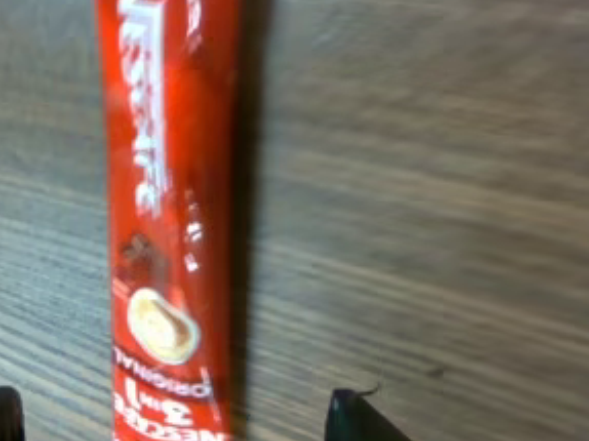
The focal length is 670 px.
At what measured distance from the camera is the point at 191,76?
0.355ft

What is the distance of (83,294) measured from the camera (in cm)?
15.6

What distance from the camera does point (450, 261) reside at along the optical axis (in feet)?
0.39

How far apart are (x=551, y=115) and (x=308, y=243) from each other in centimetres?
4.6

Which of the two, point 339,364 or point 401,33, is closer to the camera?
point 401,33

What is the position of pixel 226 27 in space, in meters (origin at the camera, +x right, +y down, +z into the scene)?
(-0.011, -0.032, 0.108)

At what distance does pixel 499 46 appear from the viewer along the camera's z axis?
10.3 cm

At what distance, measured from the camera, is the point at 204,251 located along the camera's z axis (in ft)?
0.41

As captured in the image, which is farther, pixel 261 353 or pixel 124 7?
pixel 261 353

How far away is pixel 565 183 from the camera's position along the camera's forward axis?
0.353 feet

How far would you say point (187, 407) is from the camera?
5.76 inches

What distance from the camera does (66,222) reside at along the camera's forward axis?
0.15 m

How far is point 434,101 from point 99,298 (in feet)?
0.29

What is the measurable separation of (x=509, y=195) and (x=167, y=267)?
0.200ft

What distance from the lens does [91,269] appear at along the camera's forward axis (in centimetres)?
15.2

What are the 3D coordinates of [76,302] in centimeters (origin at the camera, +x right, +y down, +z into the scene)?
(-5.3, 2.0, 15.8)

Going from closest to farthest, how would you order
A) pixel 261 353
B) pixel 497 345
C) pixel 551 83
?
pixel 551 83, pixel 497 345, pixel 261 353

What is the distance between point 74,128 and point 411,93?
7.1 centimetres

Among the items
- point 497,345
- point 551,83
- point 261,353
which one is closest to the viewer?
point 551,83

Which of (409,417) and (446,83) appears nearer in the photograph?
(446,83)

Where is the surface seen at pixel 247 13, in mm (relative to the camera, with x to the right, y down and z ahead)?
(-8, -36, 113)
